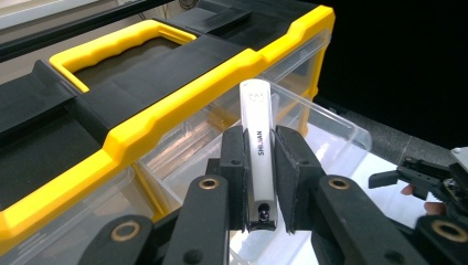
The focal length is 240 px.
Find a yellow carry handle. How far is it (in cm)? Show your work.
Location: (121, 46)
Endpoints: (64, 76), (169, 25)
Size in the image = sqrt((169 - 64)^2 + (76 - 25)^2) = 117 px
Real size: about 11.2 cm
Depth = focal length * real size / size in the image = 240 * 11.2 / 117 = 23.0 cm
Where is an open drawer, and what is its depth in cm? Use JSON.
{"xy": [330, 126], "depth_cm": 17.8}
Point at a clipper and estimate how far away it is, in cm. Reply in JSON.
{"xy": [259, 126], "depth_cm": 9.5}
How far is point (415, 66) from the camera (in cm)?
106.8
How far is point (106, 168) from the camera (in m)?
0.133
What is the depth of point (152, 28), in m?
0.254
